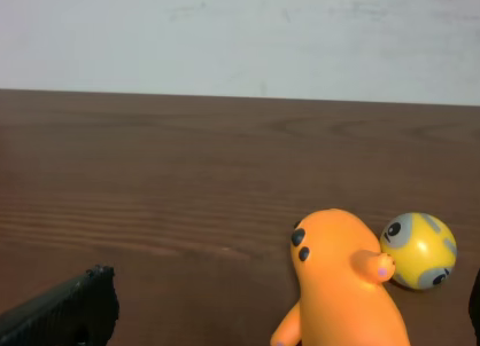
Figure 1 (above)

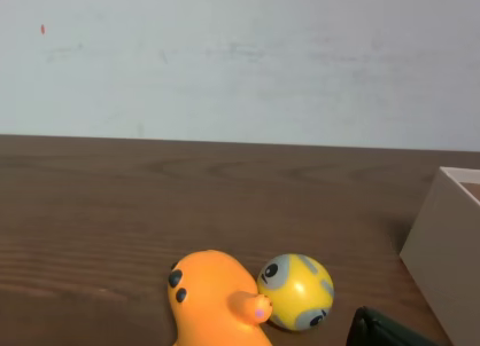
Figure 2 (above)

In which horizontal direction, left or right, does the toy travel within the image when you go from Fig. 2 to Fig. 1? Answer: right
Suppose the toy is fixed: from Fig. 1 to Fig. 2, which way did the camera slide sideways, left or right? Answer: right
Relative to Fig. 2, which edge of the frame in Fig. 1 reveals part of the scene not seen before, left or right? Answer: left
